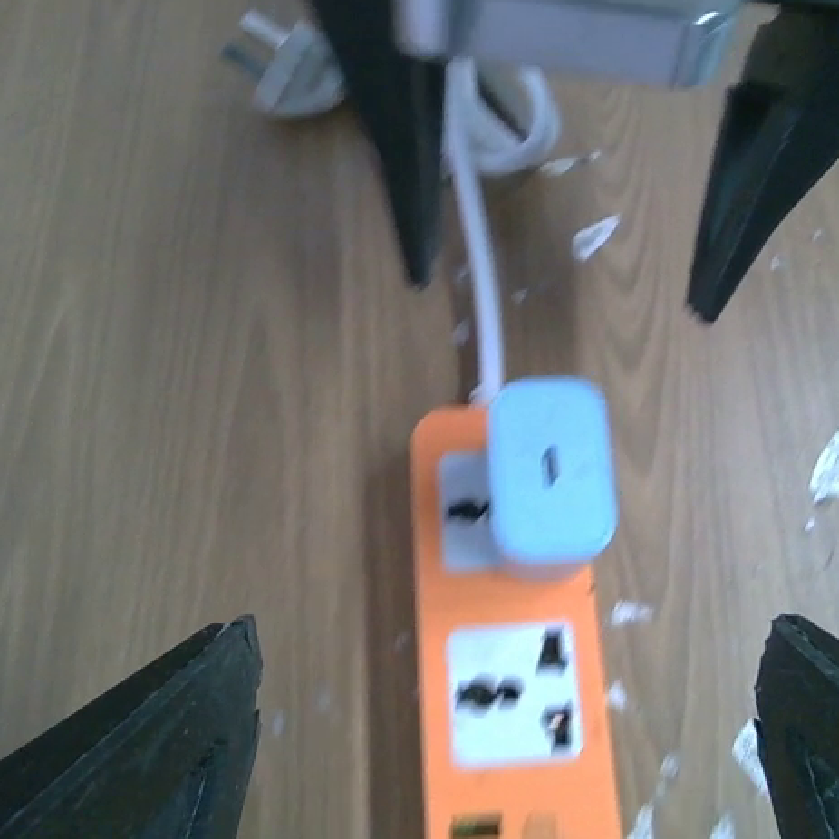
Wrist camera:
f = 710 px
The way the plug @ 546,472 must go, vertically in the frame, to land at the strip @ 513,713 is down.
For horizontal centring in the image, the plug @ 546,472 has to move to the left.
